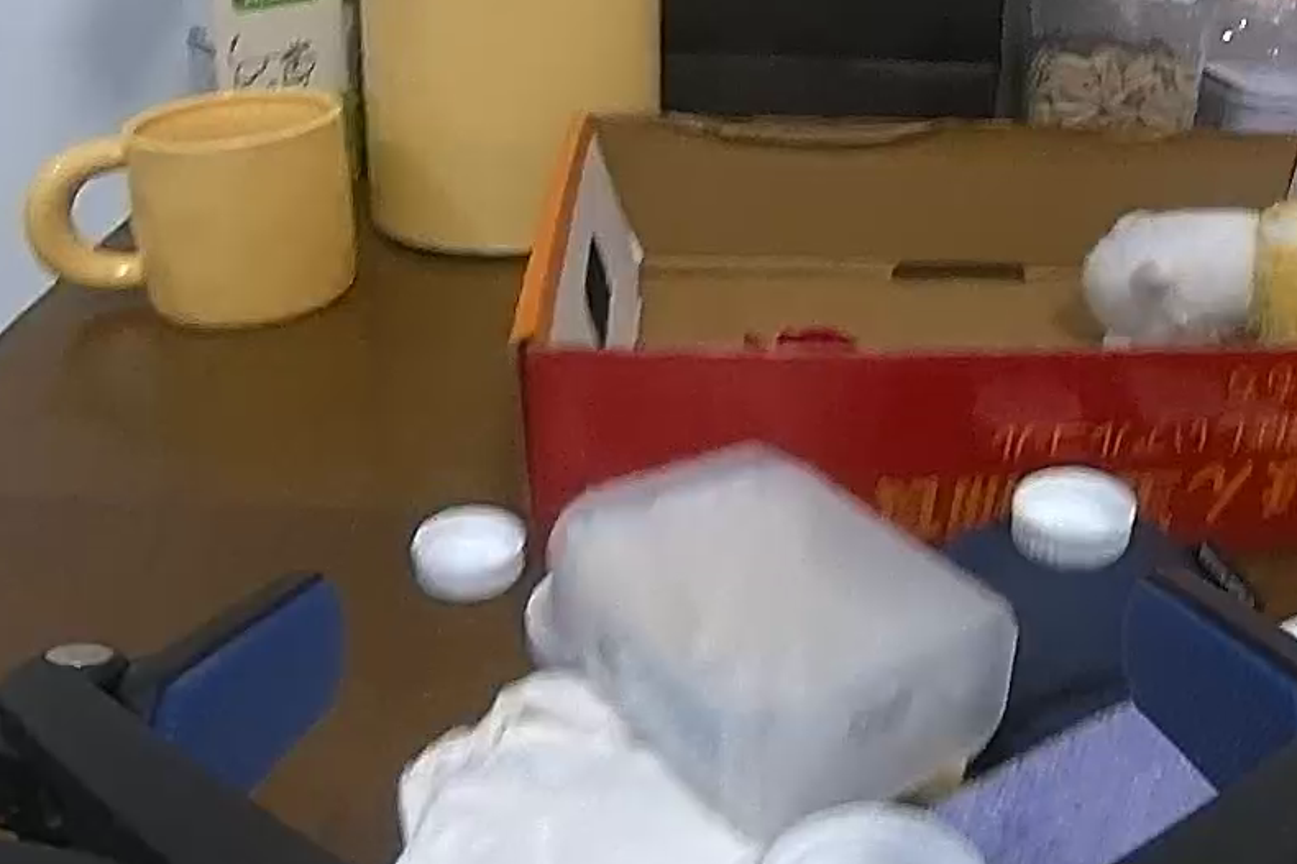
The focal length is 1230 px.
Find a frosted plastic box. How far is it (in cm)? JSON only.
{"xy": [785, 644], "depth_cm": 21.8}
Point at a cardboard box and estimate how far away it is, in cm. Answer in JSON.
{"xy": [847, 296], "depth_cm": 49.7}
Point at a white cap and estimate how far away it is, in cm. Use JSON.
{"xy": [1067, 518], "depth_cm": 27.6}
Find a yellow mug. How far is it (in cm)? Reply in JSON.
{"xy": [237, 184], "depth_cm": 43.8}
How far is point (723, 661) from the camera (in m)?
0.215
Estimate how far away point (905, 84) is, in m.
0.653
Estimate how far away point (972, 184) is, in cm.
50.7
